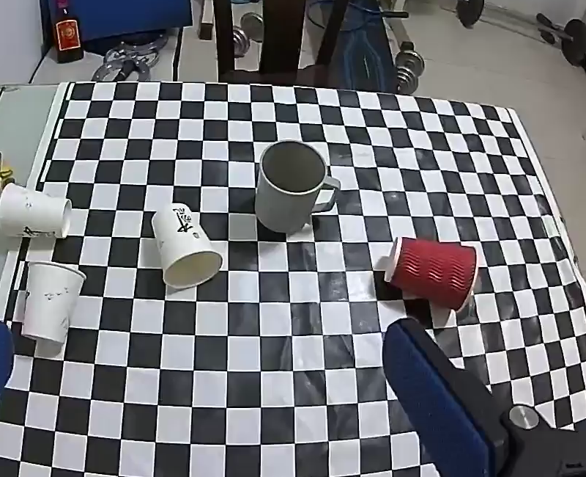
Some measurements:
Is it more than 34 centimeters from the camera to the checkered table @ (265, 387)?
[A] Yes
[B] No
A
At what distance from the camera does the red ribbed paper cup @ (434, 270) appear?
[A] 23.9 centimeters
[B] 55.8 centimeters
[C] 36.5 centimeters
B
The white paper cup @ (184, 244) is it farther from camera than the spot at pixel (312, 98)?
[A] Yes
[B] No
B
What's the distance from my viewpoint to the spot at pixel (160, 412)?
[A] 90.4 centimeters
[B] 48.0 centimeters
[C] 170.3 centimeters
B
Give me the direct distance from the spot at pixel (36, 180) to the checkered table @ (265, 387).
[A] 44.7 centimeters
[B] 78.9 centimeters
A
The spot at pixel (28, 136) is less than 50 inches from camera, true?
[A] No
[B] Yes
B
